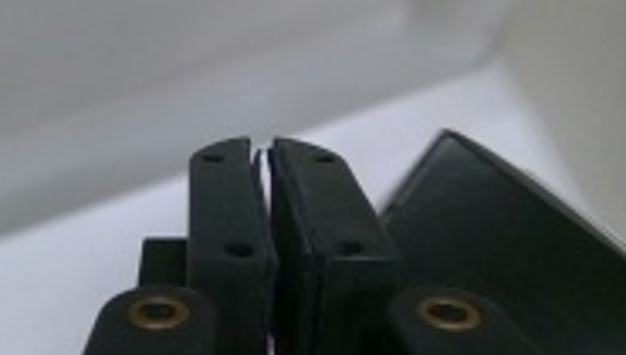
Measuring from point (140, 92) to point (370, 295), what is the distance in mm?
101

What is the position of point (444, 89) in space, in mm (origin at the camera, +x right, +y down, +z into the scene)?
(31, -21, 185)

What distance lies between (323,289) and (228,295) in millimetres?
11

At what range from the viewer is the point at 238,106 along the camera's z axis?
174mm

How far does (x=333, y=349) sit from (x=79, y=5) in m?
0.084

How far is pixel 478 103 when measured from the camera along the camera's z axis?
0.608 feet

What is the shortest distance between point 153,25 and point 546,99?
9.1cm

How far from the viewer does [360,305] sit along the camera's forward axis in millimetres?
83

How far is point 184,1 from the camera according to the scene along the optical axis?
14.5cm

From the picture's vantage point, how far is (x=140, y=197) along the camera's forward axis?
0.164m

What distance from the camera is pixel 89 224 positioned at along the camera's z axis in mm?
160

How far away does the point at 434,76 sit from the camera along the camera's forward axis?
185mm

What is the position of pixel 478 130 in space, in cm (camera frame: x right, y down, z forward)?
(3.9, -1.1, 18.3)

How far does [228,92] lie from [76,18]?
47 mm

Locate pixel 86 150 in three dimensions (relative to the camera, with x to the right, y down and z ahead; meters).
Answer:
(-0.052, -0.006, 0.164)

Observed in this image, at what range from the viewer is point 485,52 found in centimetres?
18.6

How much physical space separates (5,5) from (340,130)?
0.083m

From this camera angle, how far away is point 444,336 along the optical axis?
0.073 m
